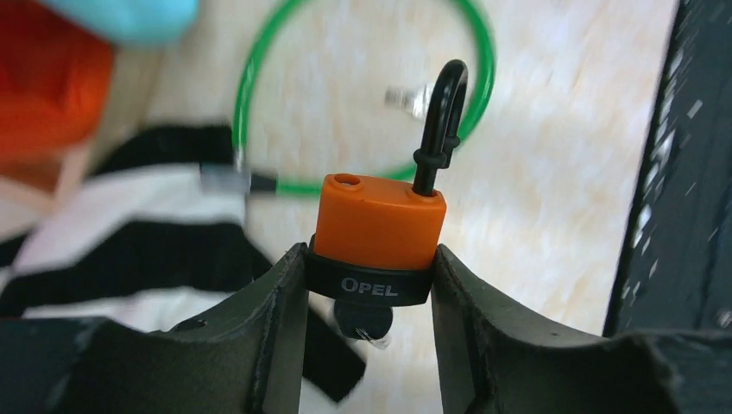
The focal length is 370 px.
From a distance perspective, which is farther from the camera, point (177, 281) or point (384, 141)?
point (384, 141)

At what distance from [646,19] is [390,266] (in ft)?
1.080

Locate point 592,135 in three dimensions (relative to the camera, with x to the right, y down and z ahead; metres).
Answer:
(0.182, -0.059, 0.305)

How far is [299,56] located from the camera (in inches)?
12.32

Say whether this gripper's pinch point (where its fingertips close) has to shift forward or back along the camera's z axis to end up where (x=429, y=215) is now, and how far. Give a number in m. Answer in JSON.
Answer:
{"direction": "back", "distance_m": 0.031}

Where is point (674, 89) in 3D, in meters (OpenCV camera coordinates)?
(0.246, -0.096, 0.300)

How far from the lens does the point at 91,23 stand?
7.88 inches

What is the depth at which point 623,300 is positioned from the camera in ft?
1.004

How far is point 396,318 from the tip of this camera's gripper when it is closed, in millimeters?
184

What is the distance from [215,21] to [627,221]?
1.263ft

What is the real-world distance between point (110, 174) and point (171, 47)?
12.9 centimetres

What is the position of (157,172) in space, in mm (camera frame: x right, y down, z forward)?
(-157, -26, 272)

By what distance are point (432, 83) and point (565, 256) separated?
0.182 m

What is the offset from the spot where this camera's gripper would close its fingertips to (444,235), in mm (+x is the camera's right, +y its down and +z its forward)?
(61, 4, 162)

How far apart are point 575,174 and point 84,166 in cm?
38.3

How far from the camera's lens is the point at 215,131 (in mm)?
298

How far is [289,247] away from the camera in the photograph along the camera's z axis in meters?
0.317

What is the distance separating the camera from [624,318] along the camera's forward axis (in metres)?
0.306

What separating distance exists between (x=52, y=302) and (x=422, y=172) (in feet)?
0.867

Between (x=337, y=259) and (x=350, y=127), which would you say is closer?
(x=337, y=259)

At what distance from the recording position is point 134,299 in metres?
0.244

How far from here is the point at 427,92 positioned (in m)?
0.309

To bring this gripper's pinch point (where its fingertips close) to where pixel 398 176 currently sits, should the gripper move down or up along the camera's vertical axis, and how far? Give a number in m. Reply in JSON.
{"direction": "up", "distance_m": 0.045}

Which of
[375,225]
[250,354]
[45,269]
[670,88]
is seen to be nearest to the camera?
[250,354]

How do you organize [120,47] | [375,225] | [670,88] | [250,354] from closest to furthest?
[250,354], [375,225], [120,47], [670,88]

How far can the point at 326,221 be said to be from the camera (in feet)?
0.393

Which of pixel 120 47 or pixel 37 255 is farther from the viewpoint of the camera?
pixel 120 47
